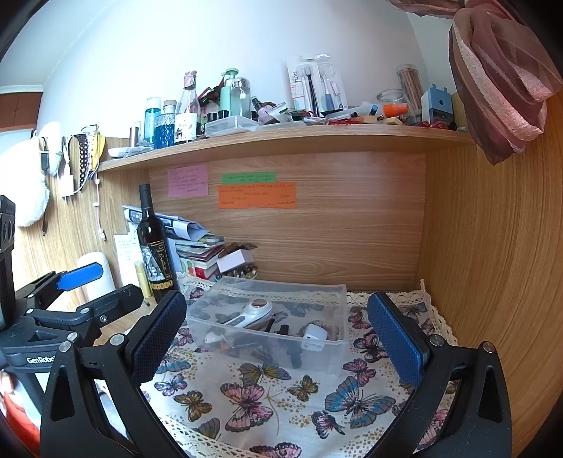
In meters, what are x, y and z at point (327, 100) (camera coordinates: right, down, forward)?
(0.111, -0.285, 0.396)

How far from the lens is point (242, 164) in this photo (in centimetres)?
51.4

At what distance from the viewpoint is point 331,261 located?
0.522m

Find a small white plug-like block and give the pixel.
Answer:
[313,336]

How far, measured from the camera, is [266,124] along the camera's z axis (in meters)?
0.300

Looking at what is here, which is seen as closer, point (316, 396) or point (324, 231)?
point (316, 396)

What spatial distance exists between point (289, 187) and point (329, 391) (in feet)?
1.386

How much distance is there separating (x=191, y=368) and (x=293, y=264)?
1.155ft

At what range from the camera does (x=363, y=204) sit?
468 millimetres

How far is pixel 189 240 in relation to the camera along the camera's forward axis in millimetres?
512

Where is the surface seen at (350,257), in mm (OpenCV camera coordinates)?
(183, 57, 507)

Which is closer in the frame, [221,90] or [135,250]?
[221,90]

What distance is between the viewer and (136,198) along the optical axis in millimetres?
549

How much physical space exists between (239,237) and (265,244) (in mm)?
73

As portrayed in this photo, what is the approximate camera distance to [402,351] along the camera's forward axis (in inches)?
2.62

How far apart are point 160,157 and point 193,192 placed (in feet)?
0.766

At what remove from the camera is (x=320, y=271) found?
1.757ft

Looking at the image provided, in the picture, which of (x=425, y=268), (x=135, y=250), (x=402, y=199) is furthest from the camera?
(x=135, y=250)
